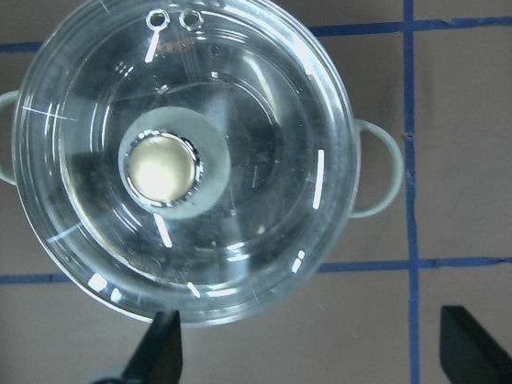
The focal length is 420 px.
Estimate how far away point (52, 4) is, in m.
0.42
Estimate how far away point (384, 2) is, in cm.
41.1
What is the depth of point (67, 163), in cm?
31.2
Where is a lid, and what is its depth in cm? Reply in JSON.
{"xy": [185, 147], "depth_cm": 23.7}
